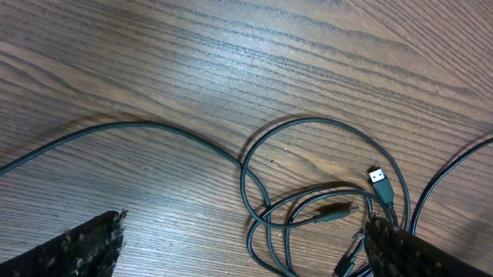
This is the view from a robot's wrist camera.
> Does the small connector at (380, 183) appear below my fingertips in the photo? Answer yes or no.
No
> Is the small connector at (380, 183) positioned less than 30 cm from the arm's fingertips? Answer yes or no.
Yes
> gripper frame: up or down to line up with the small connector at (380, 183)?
Down
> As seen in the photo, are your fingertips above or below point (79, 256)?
Above
